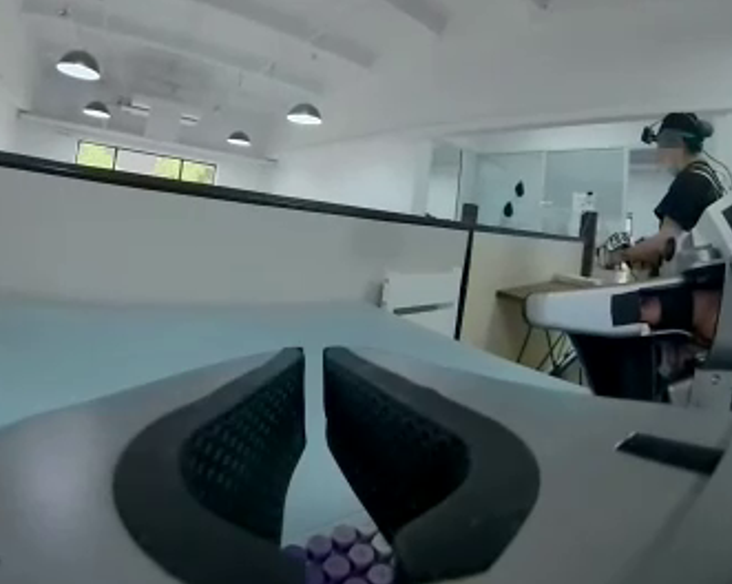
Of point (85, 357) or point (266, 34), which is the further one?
point (266, 34)

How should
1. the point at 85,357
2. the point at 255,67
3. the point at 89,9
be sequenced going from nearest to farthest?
the point at 85,357, the point at 89,9, the point at 255,67

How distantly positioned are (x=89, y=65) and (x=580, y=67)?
5.174 metres

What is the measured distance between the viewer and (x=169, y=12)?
2.866m

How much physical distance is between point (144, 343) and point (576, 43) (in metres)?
4.277

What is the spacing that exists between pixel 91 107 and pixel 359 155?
4580mm

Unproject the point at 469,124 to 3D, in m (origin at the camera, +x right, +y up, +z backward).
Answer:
(1.331, 1.937, -3.691)

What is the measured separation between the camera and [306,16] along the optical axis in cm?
340.8

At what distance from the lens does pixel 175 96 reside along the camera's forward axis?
4470mm

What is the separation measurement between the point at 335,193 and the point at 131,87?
4040mm

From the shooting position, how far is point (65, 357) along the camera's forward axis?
0.358 m

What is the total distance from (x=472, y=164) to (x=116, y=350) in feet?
19.299

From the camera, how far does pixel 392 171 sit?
482.4 cm

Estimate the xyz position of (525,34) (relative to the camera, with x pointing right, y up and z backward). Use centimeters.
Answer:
(199.4, 277.1, -299.1)

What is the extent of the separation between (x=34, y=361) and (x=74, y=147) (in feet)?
19.288

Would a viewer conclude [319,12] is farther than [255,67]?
No

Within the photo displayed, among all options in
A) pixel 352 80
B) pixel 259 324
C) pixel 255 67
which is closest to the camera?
pixel 259 324

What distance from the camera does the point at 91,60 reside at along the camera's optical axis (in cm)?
211.2

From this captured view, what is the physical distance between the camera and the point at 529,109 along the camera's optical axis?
321.4cm

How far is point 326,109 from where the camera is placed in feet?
17.670

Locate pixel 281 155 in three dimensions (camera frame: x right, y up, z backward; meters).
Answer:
(-1.462, 2.362, -5.412)

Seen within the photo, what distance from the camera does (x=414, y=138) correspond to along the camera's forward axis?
443.8cm
